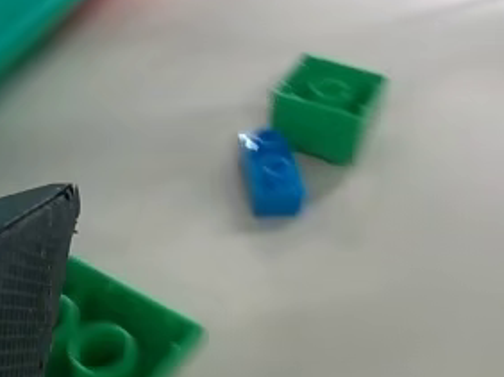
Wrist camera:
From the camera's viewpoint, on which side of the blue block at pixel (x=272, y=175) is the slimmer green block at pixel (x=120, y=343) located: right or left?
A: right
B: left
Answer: B
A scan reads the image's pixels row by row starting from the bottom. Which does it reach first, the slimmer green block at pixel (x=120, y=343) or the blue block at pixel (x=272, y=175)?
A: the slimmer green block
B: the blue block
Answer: A
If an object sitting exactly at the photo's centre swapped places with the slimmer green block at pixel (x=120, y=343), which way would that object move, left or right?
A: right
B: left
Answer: B
